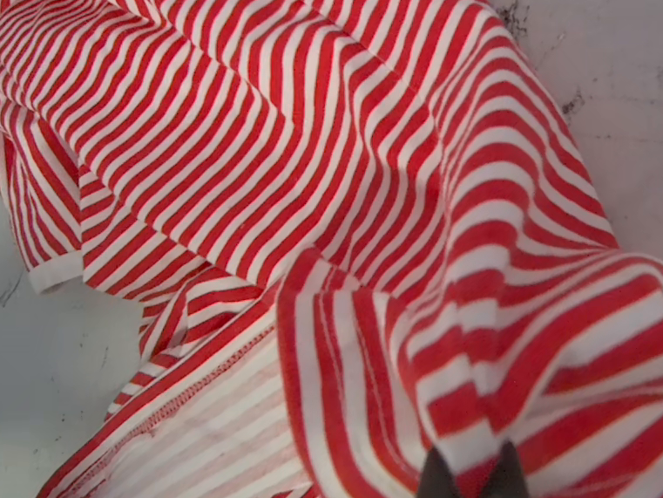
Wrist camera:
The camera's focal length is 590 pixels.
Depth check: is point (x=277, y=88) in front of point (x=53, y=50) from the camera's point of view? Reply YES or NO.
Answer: YES
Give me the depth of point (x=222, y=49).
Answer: Estimated at 24.4 cm.
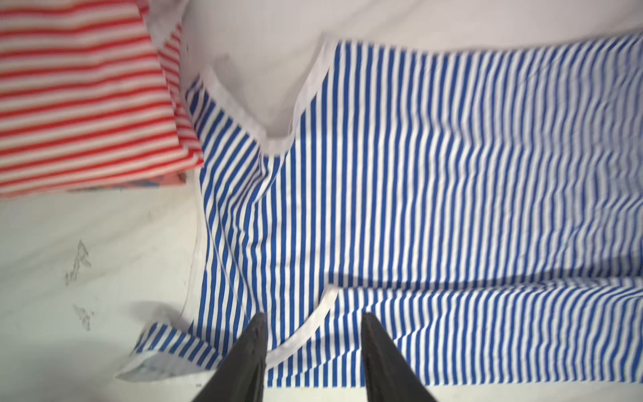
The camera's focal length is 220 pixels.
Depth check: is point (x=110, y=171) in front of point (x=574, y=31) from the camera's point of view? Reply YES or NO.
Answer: YES
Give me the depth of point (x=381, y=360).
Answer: Estimated at 6.9 cm.
